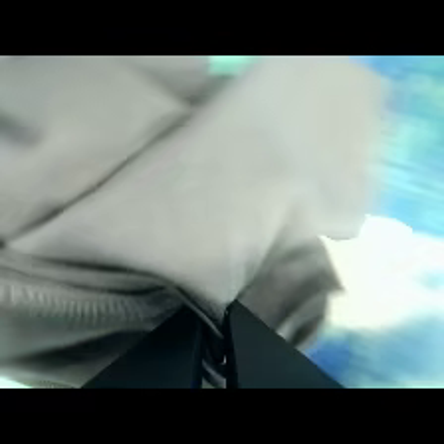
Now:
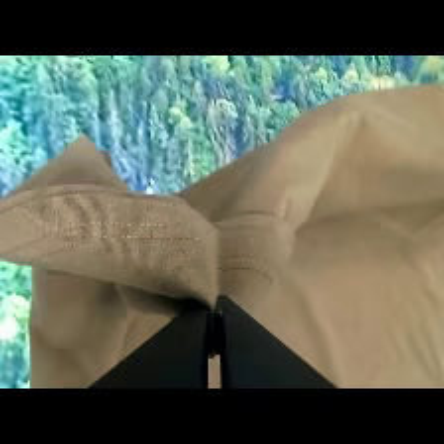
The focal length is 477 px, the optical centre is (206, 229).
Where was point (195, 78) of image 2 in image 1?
out of view
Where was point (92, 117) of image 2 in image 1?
out of view
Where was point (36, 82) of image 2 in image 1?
out of view
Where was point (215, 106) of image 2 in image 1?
out of view
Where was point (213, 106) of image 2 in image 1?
out of view
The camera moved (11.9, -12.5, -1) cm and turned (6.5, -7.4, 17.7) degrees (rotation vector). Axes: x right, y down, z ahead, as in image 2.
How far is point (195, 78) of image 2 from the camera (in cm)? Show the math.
In image 1: out of view, so can't triangulate
Estimated depth ≈ 31.3 cm
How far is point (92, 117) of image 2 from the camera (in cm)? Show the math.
In image 1: out of view, so can't triangulate
Estimated depth ≈ 28.9 cm
